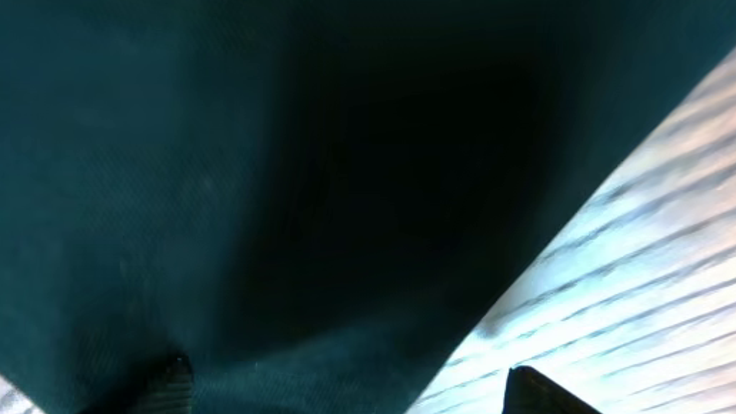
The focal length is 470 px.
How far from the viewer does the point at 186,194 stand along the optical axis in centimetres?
9.3

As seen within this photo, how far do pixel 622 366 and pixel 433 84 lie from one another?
79 millimetres

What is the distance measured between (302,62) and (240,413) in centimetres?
8.9

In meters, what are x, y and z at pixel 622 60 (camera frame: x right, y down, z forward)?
(0.043, -0.025, 0.080)

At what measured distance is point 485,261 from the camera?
0.319 ft

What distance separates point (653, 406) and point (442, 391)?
0.050m

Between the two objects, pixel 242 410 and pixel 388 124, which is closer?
pixel 388 124

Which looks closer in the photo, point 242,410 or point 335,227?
point 335,227

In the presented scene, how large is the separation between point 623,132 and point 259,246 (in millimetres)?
73

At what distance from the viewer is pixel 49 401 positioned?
11.6 centimetres

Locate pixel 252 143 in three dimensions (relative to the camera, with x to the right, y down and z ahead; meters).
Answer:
(-0.022, -0.012, 0.088)

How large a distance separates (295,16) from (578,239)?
6.9 centimetres

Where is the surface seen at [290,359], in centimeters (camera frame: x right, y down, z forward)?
(-1.8, 3.6, 10.9)

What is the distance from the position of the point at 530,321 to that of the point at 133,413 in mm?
81

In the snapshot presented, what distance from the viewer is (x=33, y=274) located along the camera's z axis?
10.2 cm

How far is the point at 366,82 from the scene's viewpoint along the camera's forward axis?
8.3 centimetres

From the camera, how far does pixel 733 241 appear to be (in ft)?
0.309

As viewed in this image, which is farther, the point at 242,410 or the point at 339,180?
the point at 242,410

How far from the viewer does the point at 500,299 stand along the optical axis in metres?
0.102

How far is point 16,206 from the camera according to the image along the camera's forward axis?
95mm

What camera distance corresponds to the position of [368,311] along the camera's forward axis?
0.338ft
